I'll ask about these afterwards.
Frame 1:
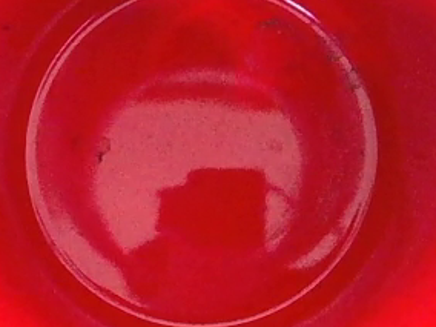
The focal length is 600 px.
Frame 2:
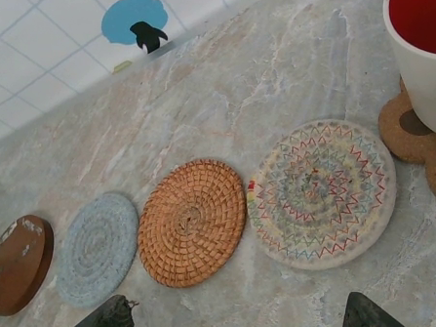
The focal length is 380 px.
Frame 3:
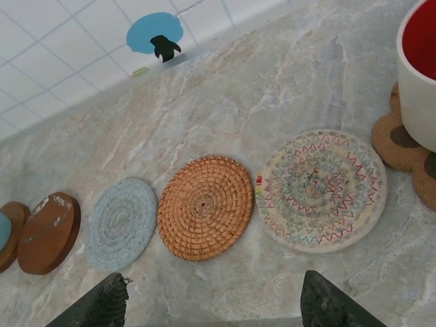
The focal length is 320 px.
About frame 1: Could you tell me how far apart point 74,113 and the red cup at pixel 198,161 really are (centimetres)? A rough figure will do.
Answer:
Somewhere around 3 centimetres.
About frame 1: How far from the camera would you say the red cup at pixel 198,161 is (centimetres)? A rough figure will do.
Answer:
About 13 centimetres.
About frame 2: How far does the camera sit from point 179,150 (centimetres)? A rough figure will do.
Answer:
The camera is 36 centimetres from point 179,150.
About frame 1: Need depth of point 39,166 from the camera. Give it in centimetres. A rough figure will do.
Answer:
It's 12 centimetres away.
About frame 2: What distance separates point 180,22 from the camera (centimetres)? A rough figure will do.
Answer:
Close to 47 centimetres.
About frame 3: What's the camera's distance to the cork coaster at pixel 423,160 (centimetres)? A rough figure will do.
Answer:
I'd estimate 23 centimetres.
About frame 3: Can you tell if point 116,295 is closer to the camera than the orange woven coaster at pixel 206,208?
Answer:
yes
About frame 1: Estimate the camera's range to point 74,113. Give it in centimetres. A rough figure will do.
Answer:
Roughly 12 centimetres.
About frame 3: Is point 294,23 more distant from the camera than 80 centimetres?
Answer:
no
